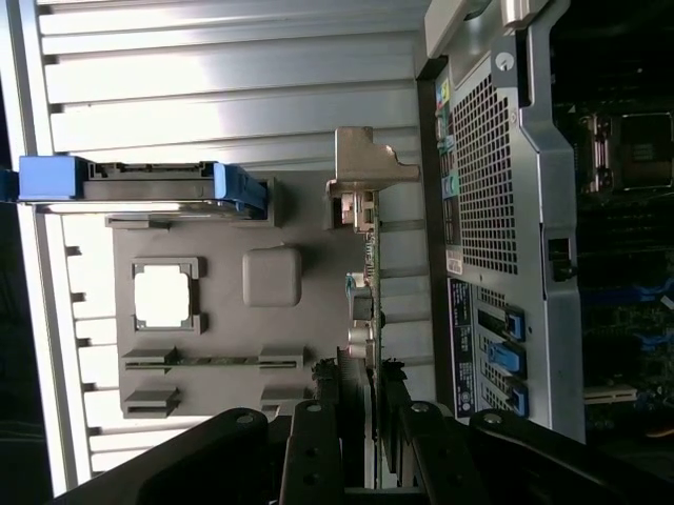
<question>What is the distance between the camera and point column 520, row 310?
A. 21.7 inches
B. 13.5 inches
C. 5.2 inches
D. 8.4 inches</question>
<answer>D</answer>
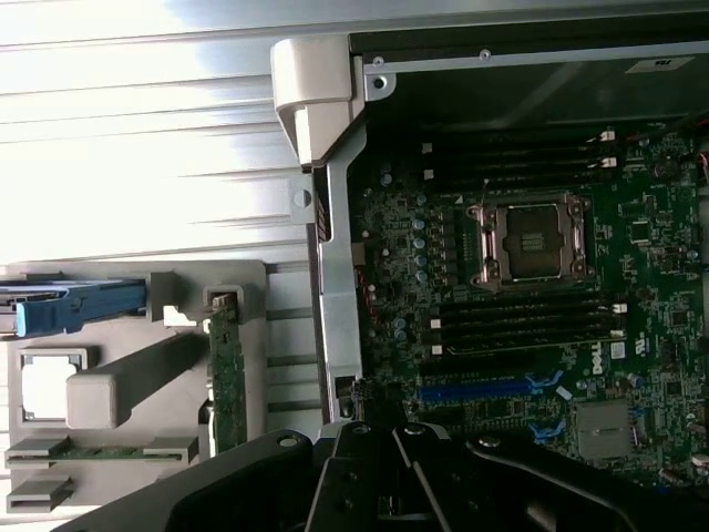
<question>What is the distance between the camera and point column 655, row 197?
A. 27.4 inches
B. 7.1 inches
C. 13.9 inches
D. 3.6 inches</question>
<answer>C</answer>
